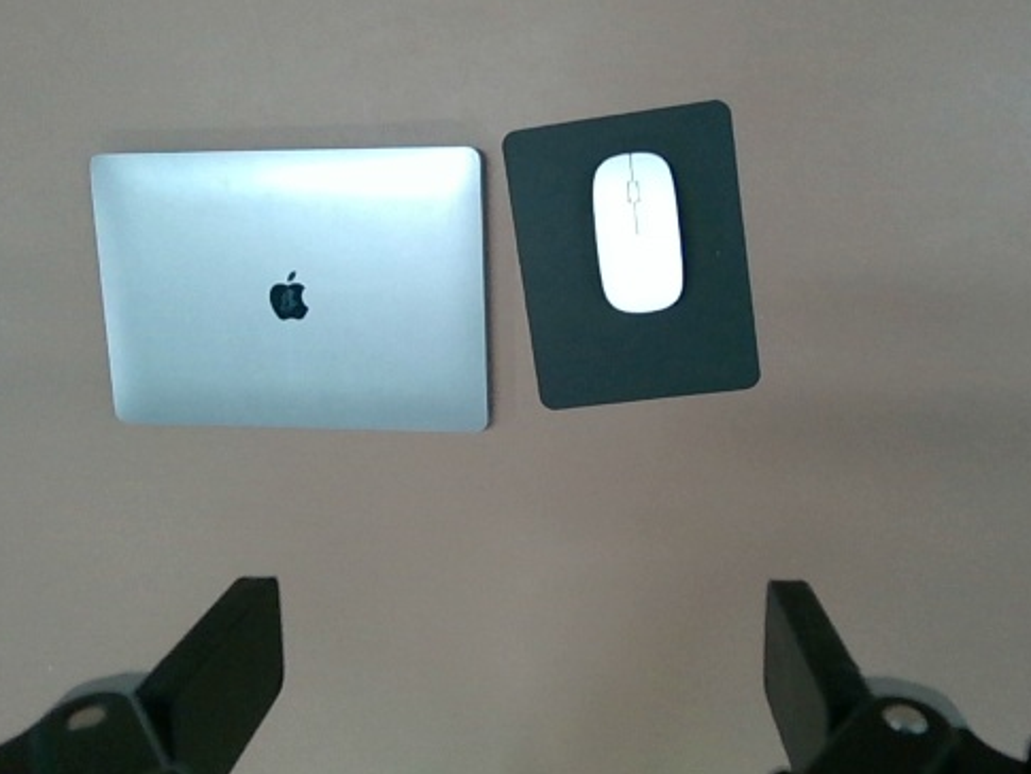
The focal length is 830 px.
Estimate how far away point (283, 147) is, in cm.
61.4
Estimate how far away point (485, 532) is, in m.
0.644
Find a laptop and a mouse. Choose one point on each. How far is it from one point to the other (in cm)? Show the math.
Laptop: at (285, 285), depth: about 62.1 cm
Mouse: at (632, 186), depth: about 57.8 cm
Difference across the image: about 26.7 cm
Depth difference = 62.1 - 57.8 = 4.3 cm
Distance = sqrt(difference across the image^2 + depth difference^2) = sqrt(26.7^2 + 4.3^2) = 27.0 cm
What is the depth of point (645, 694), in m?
0.652
